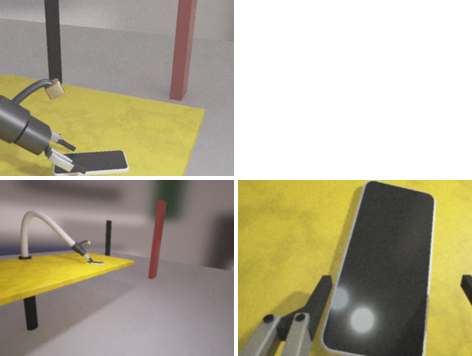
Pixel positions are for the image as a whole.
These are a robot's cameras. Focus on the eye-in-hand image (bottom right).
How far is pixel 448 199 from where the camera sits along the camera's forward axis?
0.555 feet

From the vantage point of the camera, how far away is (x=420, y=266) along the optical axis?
14.1 centimetres

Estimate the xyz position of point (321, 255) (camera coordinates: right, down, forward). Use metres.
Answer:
(-0.025, -0.010, 0.154)

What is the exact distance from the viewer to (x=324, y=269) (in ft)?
0.495

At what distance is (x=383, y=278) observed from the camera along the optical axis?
13.9 centimetres

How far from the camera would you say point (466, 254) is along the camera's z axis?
0.152m

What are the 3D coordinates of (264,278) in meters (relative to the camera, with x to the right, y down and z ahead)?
(-0.063, 0.006, 0.150)

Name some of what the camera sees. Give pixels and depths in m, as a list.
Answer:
- phone (383, 279): 0.139 m

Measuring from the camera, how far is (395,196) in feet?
0.528

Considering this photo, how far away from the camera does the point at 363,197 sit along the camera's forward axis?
16.0cm

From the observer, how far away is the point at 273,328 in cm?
9.9
